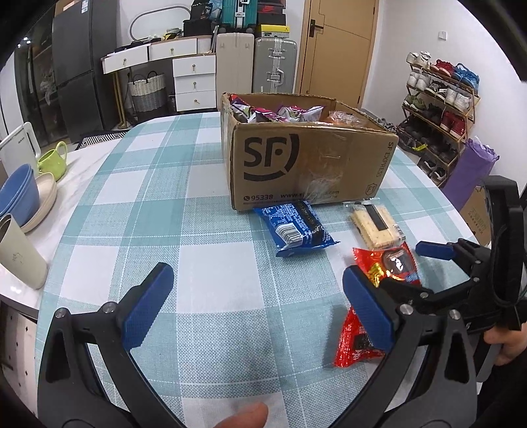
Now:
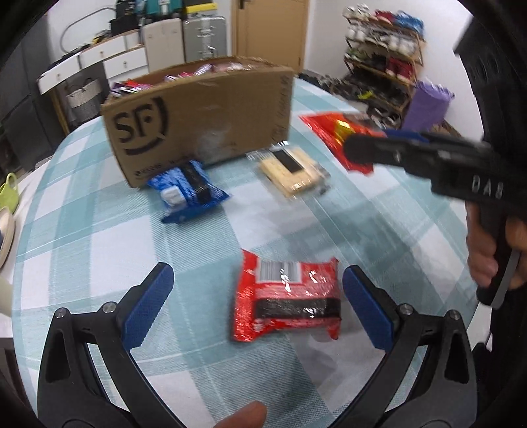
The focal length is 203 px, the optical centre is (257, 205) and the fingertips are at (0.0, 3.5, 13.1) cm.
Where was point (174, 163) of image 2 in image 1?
[284, 197]
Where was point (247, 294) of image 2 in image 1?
[349, 329]
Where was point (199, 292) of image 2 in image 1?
[302, 324]
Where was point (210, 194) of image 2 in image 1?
[323, 238]
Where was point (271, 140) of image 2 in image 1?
[364, 194]
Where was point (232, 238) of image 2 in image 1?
[333, 280]
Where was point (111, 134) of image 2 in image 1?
[236, 154]
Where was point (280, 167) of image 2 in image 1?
[370, 222]
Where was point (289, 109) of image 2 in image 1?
[385, 171]
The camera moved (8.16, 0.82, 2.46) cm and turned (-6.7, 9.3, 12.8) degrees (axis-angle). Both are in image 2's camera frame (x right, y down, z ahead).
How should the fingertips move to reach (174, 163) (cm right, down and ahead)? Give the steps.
In image 1: (284, 197)
Lens distortion: too large to triangulate
Depth: about 21.4 cm
Right of the camera: about -9.4 cm
Down from the camera: about -4.9 cm
From the fingertips = (right, down, depth) - fingertips = (-9.4, -4.9, 21.4) - (0.0, 3.5, 13.1) = (-9.4, -8.4, 8.3) cm
Would the fingertips close on that exact spot? no
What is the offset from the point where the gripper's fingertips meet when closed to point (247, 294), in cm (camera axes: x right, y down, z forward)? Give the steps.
In image 1: (349, 329)
Lens distortion: too large to triangulate
Depth: about 13.3 cm
Right of the camera: about -0.6 cm
Down from the camera: about 6.2 cm
From the fingertips = (right, down, depth) - fingertips = (-0.6, 6.2, 13.3) - (0.0, 3.5, 13.1) = (-0.6, 2.7, 0.2) cm
Would the fingertips close on that exact spot? no
